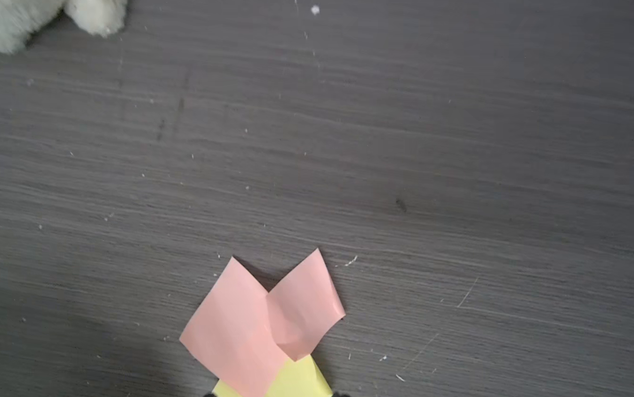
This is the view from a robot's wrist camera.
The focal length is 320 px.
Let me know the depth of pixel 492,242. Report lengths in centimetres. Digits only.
27.3
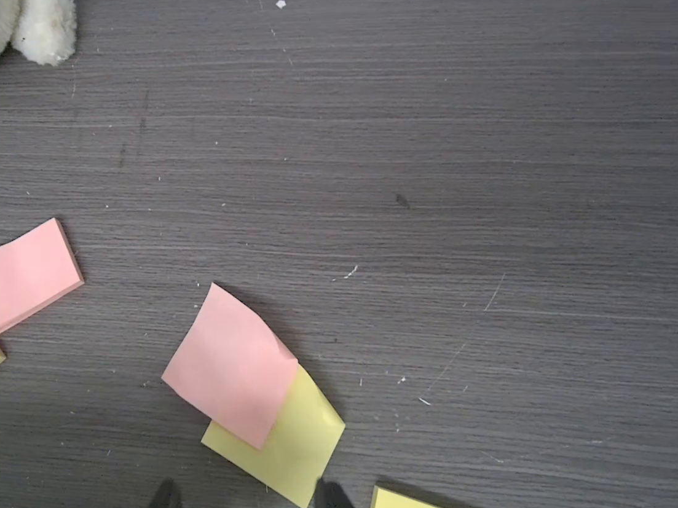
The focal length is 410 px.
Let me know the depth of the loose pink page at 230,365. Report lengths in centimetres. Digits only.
25.4
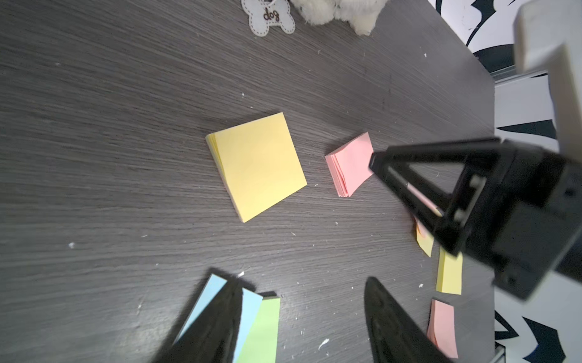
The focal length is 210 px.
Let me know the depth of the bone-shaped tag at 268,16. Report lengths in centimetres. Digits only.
20.2
